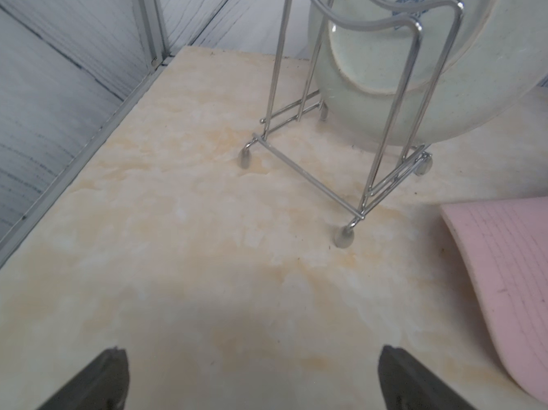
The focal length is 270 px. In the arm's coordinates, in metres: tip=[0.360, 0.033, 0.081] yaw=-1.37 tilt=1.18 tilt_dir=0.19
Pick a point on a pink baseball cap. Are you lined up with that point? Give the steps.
Pink baseball cap: pixel (544, 249)
Where the gripper would land, going straight down: (242, 390)
Gap right in the picture: about 0.185 m
Gap up in the picture: about 0.064 m
Picture right, in the arm's axes = (cos(yaw), sin(yaw)) = (cos(-1.37), sin(-1.37)) = (0.199, -0.980)
Picture up, in the arm's axes = (-sin(yaw), cos(yaw)) = (0.980, 0.199)
Move = gap right * picture right + gap up * picture up = 0.185 * (0.199, -0.980) + 0.064 * (0.980, 0.199) = (0.100, -0.169) m
Target = tip + move = (0.360, 0.033) + (0.100, -0.169) = (0.460, -0.136) m
Distance to move = sqrt(0.100^2 + (-0.169)^2) = 0.196 m
Lined up (within 0.02 m)? 0.196 >= 0.02, so no
